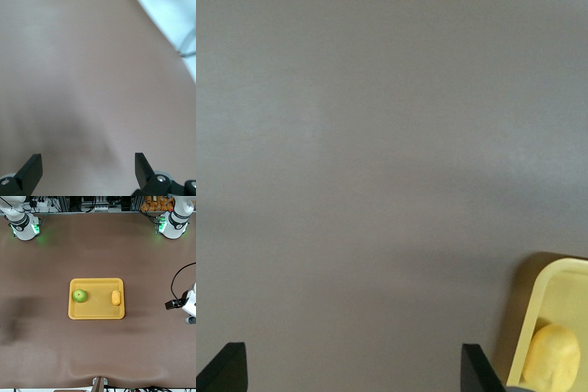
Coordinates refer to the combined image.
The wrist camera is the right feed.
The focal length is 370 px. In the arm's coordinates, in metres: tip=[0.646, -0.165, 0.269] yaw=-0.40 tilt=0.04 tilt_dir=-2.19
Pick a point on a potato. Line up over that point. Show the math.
Potato: at (553, 359)
Where the gripper would land: (370, 254)
Offset right in the picture ≈ 0.204 m
Offset up in the picture ≈ -0.117 m
Picture right, in the arm's axes = (cos(yaw), sin(yaw)) = (cos(-0.40), sin(-0.40)) = (0.921, -0.389)
Picture up, in the arm's axes = (-sin(yaw), cos(yaw)) = (0.389, 0.921)
Move = offset right × picture right + offset up × picture up = 0.204 × (0.921, -0.389) + (-0.117) × (0.389, 0.921) = (0.142, -0.187) m
New position = tip + move = (0.646, -0.165) + (0.142, -0.187) = (0.788, -0.352) m
Length of the move = √(0.142² + (-0.187)²) = 0.235 m
Lined up already (within 0.02 m)? 0.235 ≥ 0.02, so no
